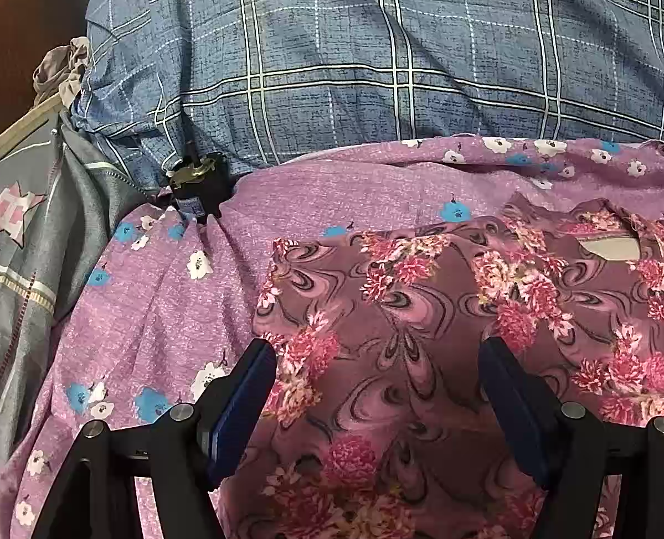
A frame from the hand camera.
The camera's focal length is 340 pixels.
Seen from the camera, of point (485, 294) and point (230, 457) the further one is point (485, 294).
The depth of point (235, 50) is 0.29m.
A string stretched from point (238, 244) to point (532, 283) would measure 0.20m.
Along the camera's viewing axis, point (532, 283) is 0.15m out.
